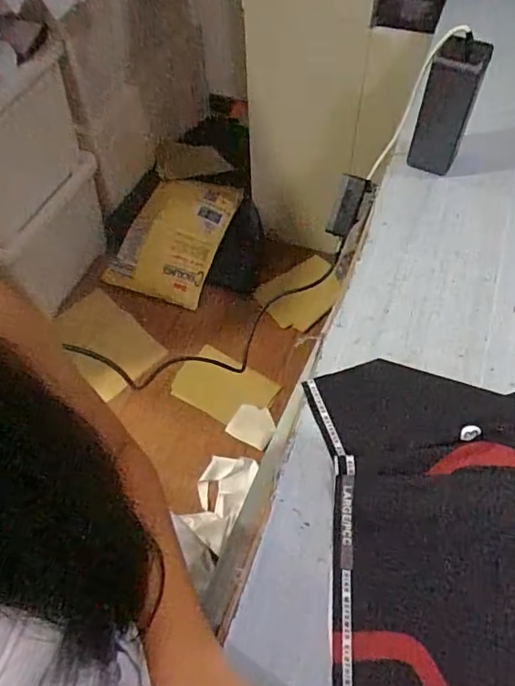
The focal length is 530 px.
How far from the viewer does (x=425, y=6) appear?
3.285ft

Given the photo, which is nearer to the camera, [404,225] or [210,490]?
[404,225]

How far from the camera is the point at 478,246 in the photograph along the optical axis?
552 millimetres

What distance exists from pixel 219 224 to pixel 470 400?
45.26 inches

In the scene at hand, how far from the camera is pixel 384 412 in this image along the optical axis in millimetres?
449

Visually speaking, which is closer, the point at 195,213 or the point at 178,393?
the point at 178,393

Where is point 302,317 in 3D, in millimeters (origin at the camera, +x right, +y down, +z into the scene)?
(116, -65, 1357)

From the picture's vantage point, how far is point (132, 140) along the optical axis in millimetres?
1549

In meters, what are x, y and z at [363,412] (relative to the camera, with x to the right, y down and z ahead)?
(0.091, 0.060, 0.449)

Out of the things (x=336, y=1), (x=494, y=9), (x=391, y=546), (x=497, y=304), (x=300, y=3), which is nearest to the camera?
(x=391, y=546)

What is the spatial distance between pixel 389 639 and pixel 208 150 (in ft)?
5.661

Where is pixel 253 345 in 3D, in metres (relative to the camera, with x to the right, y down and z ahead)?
(-0.011, 0.006, 1.379)

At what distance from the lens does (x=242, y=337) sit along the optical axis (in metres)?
1.395

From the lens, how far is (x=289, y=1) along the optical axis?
4.182ft

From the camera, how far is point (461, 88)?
1.765 feet

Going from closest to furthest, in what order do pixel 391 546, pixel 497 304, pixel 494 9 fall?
pixel 391 546 < pixel 497 304 < pixel 494 9

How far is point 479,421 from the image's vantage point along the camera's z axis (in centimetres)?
43.9

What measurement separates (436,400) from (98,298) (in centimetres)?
116.6

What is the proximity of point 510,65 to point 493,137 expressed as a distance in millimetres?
479

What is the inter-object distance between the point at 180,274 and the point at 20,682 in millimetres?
1249

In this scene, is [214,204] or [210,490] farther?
[214,204]

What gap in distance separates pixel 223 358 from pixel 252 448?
0.882 feet

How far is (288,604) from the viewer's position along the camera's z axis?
1.236 feet
